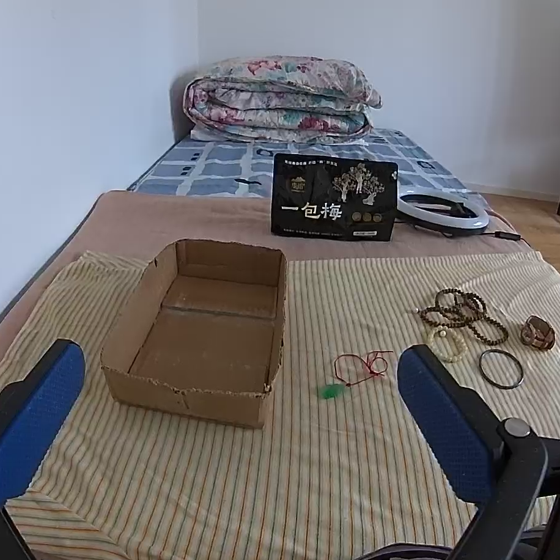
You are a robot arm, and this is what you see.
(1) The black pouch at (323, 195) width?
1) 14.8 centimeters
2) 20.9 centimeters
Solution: 1
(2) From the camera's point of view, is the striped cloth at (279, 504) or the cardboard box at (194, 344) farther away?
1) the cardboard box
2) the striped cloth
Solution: 1
